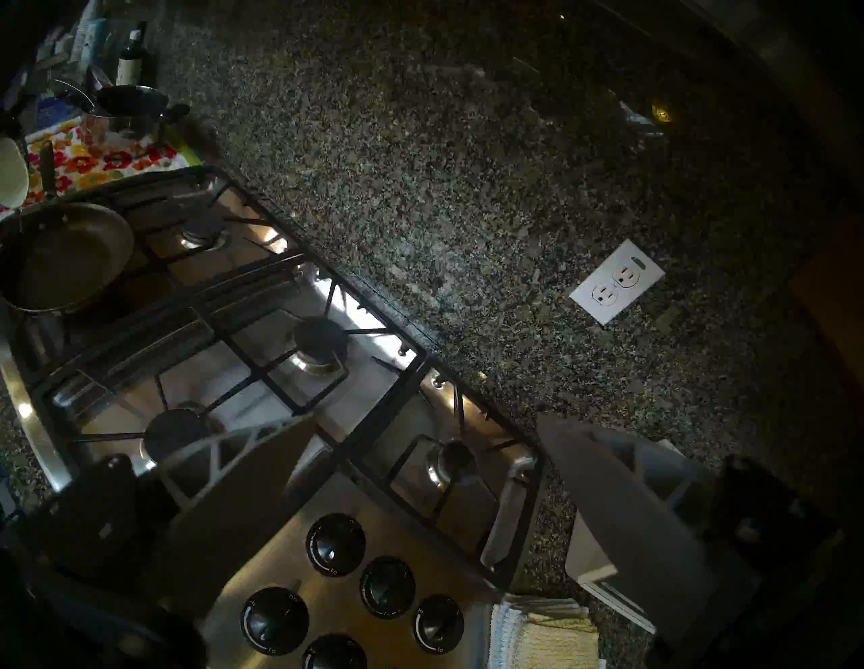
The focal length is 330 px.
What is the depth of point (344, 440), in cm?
40.9
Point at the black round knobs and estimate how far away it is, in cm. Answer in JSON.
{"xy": [333, 544], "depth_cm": 33.9}
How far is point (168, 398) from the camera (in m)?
0.35
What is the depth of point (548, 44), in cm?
34.0
